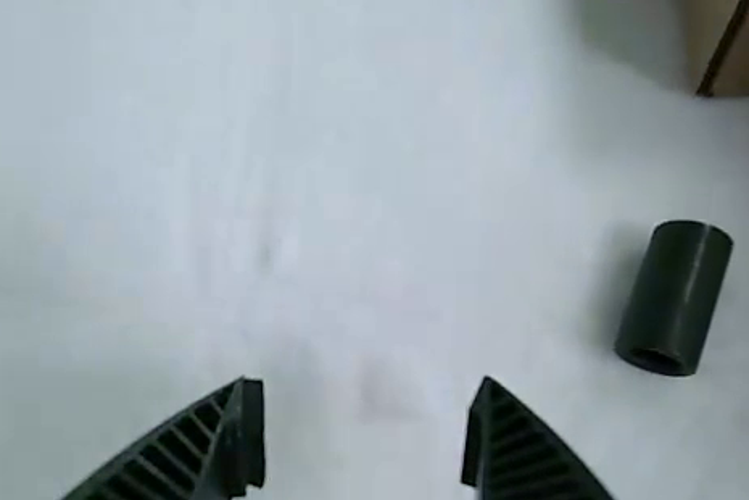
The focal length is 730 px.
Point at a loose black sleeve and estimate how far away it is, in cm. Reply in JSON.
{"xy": [672, 299], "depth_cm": 16.4}
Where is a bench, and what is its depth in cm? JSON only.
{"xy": [107, 152], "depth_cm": 22.9}
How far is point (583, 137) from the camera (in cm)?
20.1
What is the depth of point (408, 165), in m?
0.208
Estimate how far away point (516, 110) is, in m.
0.208
